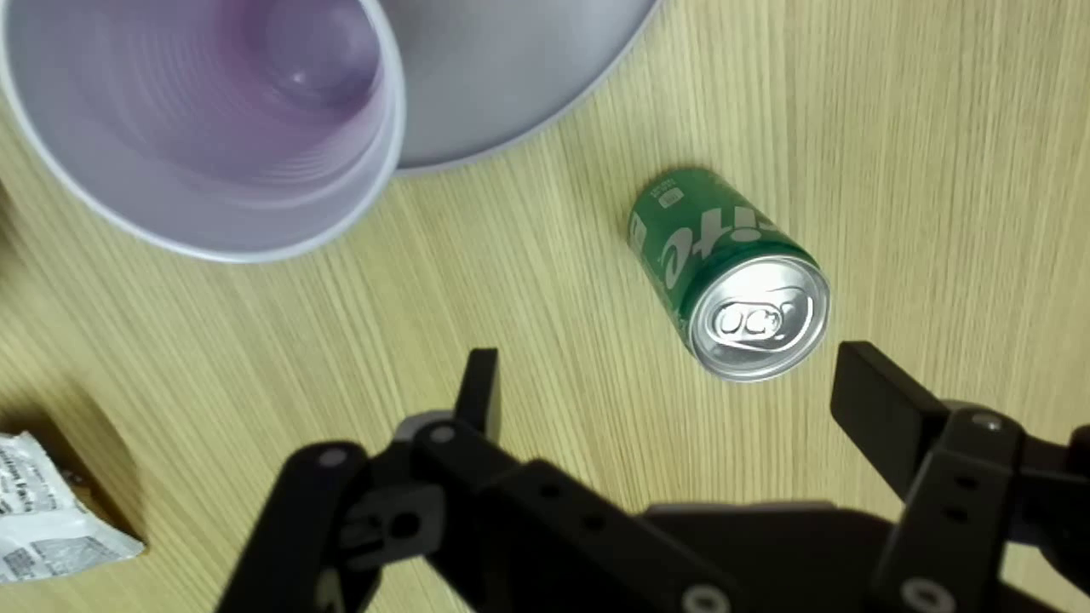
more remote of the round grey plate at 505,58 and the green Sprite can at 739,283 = The round grey plate
